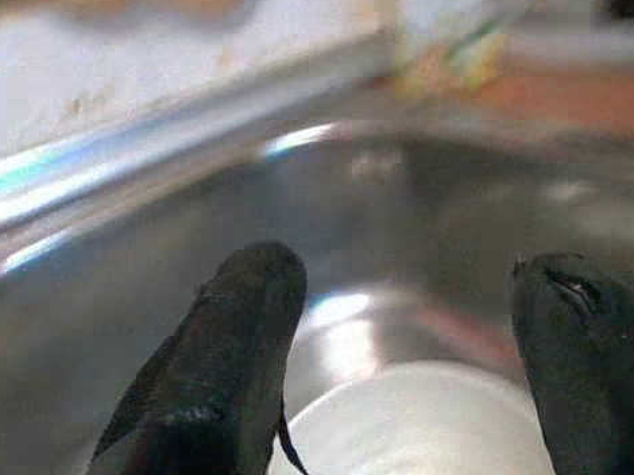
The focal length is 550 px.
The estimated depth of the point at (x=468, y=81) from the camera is 39.3 cm.
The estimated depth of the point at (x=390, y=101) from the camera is 39.6 cm.
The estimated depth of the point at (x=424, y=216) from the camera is 37.3 cm.
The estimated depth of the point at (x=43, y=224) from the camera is 32.5 cm.
